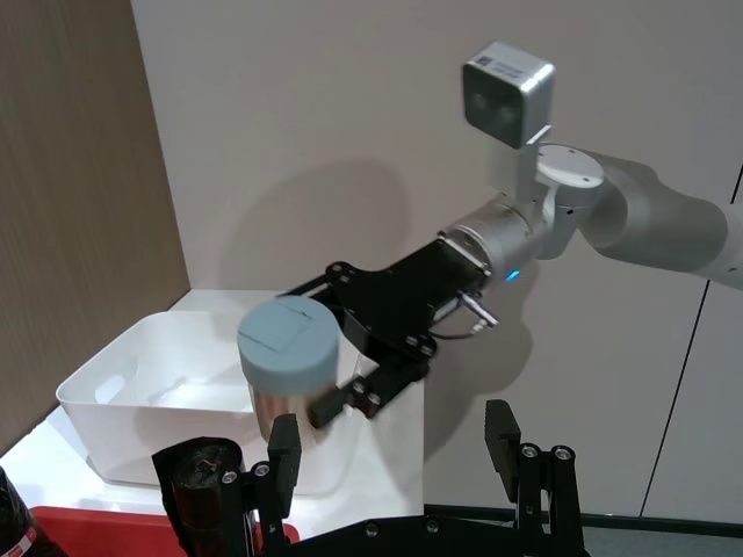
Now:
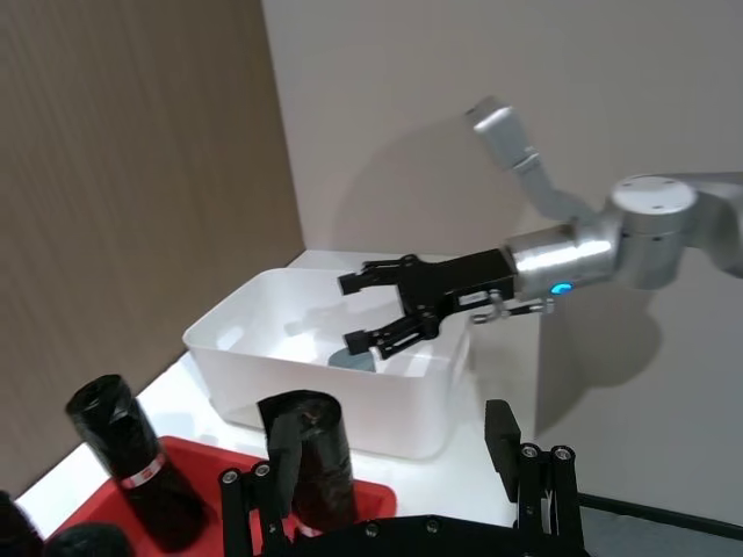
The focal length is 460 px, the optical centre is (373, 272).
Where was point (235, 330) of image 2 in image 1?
[115, 381]
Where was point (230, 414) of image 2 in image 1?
[112, 473]
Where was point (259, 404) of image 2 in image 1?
[153, 457]
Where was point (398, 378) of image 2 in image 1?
hidden
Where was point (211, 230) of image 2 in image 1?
[86, 273]
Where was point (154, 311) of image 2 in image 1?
[16, 366]
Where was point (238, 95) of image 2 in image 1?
[115, 132]
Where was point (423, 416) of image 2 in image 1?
[320, 450]
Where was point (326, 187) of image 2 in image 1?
[212, 225]
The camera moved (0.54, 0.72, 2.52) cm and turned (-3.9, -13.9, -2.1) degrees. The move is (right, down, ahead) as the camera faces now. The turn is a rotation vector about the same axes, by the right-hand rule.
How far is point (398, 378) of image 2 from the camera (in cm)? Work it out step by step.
In image 1: hidden, so can't triangulate
Depth ≈ 40.0 cm
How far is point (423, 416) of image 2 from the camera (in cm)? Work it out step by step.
In image 1: (320, 450)
Lens distortion: small
With the camera's turn undone = (320, 450) rotated by (3.9, 13.9, 2.1) degrees = (426, 415)
Parallax in x = 426 − 423 = 3 px, too small to triangulate
Depth ≈ 42.5 cm
